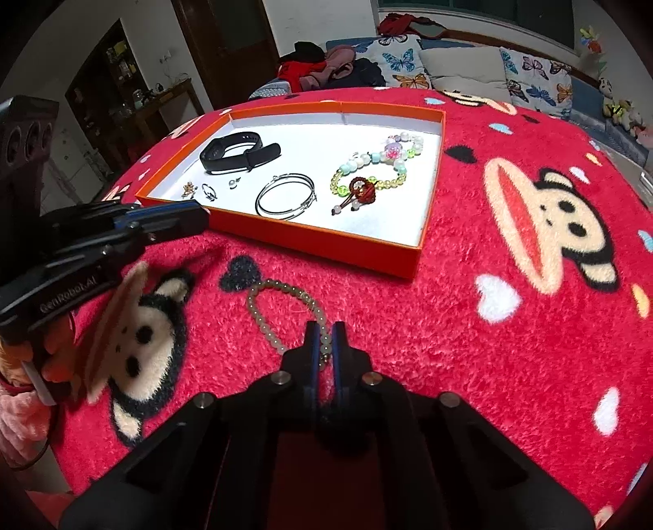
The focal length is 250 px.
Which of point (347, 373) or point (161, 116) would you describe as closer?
point (347, 373)

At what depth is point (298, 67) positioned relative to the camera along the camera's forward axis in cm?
108.5

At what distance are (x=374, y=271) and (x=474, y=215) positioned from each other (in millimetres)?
90

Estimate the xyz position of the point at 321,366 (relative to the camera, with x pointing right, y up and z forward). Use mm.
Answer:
(-3, -51, 120)

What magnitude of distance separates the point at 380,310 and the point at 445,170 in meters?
0.14

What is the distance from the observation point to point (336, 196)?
0.19 metres

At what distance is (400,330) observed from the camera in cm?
12.4

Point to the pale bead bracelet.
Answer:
(285, 314)

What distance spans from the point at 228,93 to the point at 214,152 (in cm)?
246.0

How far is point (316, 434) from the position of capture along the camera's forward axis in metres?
0.10

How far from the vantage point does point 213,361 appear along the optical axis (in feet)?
0.42

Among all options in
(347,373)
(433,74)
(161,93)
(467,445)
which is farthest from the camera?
(161,93)

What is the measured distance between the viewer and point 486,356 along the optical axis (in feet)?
0.34

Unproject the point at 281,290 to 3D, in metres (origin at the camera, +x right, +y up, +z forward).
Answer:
(-0.028, -0.015, 0.151)

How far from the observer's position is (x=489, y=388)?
94 millimetres

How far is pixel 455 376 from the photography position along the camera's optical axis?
0.338 feet

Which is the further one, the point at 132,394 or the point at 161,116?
the point at 161,116

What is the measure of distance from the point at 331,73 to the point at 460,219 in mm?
1460
